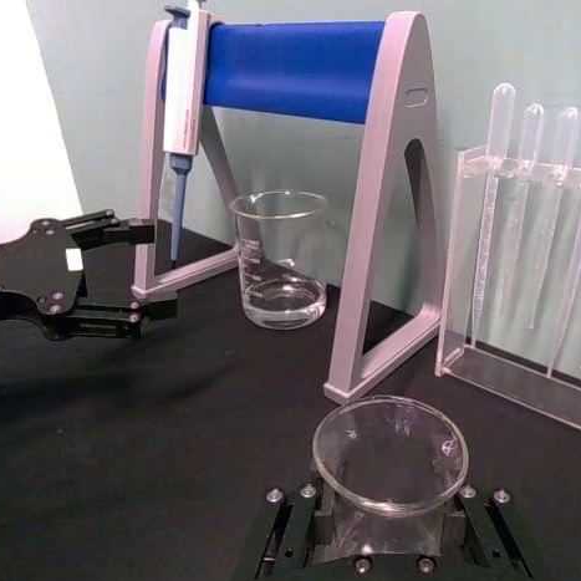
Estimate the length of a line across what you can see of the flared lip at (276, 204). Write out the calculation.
Actual size ≈ 9.1 cm
Edges: (229, 204), (326, 204)
Size in the image = 326 - 229 = 97 px
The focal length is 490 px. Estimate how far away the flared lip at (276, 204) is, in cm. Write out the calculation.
Depth = focal length × actual size / size in the image = 490 × 9.1 / 97 = 46.0 cm
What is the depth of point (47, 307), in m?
0.277
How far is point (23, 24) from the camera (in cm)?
80.5
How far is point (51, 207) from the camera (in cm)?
93.0
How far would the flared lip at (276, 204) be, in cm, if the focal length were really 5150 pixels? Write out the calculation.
Depth = focal length × actual size / size in the image = 5150 × 9.1 / 97 = 483.1 cm
